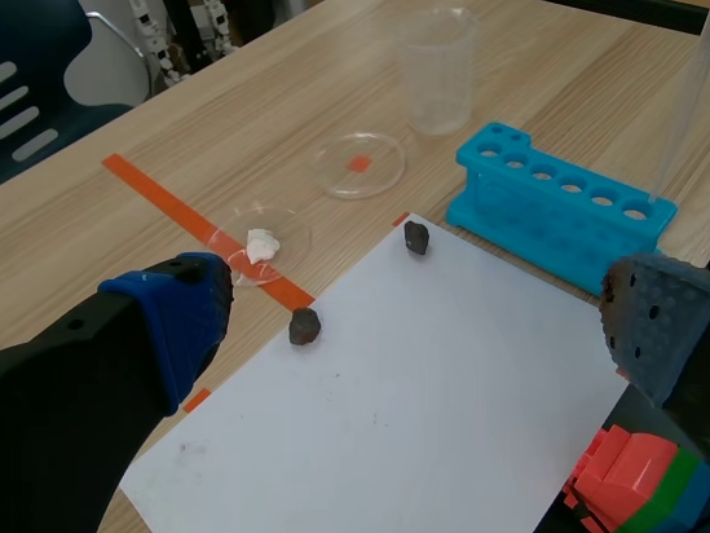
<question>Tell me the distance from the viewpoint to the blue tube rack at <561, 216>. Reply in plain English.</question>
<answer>Roughly 355 mm from the viewpoint.</answer>
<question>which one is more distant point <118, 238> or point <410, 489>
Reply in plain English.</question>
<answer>Farther: point <118, 238></answer>
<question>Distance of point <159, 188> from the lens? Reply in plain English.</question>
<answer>The camera is 513 mm from point <159, 188>.</answer>
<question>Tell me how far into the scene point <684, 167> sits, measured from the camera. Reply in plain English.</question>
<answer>Roughly 441 mm from the viewpoint.</answer>
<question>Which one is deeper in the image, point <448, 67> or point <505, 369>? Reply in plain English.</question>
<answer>Farther: point <448, 67></answer>
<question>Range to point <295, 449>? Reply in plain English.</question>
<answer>Estimated at 320 mm.</answer>
